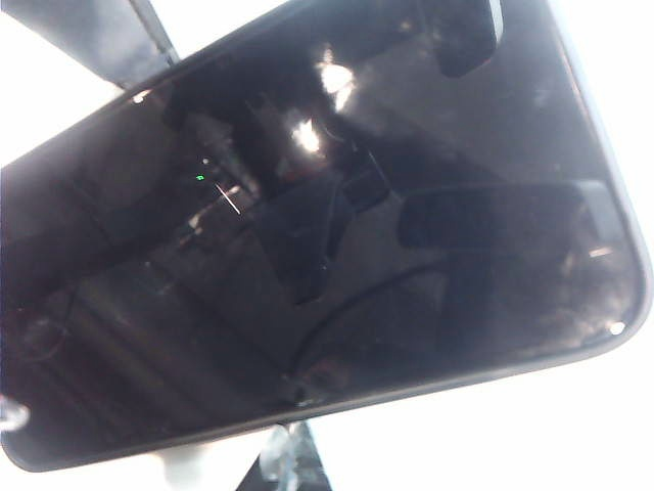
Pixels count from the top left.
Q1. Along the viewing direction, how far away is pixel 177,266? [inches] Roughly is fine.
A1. Roughly 5 in from the viewpoint.

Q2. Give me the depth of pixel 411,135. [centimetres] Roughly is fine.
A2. Around 10 cm.

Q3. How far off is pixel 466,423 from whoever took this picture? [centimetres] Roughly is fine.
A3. About 9 cm.

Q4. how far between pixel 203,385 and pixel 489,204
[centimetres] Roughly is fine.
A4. ~8 cm

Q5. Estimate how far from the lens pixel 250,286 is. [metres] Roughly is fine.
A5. It's 0.11 m away.

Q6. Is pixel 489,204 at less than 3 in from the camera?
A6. Nope.

